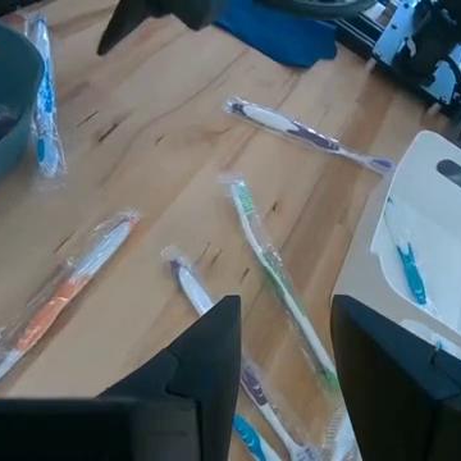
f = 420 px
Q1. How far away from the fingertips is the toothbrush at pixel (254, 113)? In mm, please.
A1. 345 mm.

